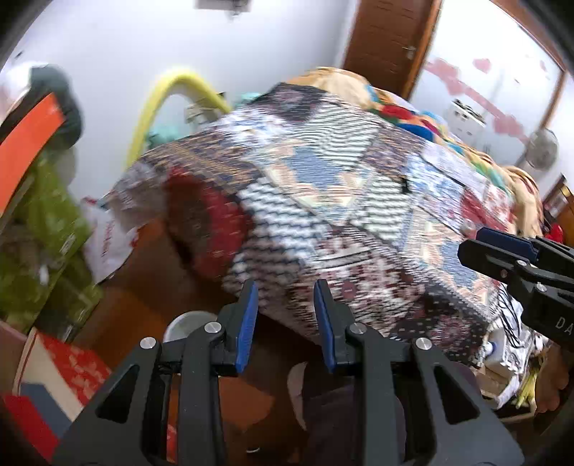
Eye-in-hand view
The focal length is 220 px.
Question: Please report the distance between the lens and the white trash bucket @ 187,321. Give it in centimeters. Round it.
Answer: 51 centimeters.

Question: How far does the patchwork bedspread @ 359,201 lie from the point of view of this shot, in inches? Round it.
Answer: 17 inches.

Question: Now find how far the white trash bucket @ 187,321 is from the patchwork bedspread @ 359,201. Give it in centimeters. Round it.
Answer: 52 centimeters.

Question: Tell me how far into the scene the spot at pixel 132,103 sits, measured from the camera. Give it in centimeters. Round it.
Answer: 68 centimeters.

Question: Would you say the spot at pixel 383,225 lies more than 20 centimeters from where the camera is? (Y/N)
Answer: Y.

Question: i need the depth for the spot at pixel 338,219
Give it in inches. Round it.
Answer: 15 inches.

